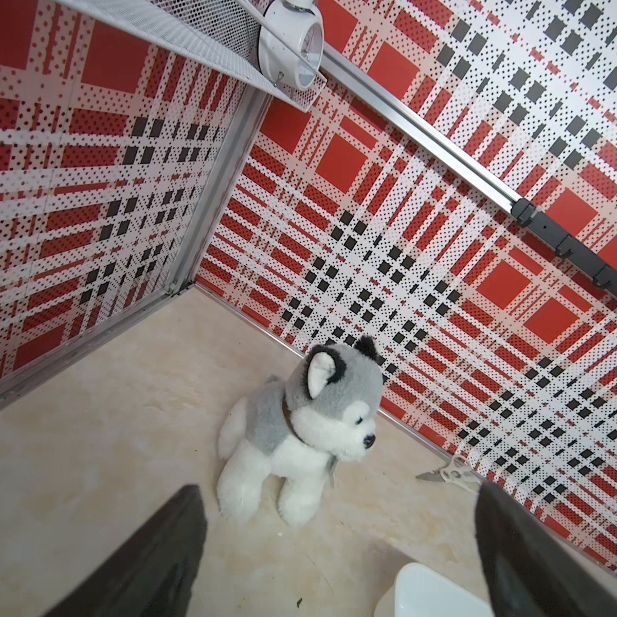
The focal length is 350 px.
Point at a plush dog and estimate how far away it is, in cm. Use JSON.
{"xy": [300, 425], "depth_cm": 36.9}
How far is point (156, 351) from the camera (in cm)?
52.0
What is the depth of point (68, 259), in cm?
40.6
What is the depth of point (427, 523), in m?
0.570
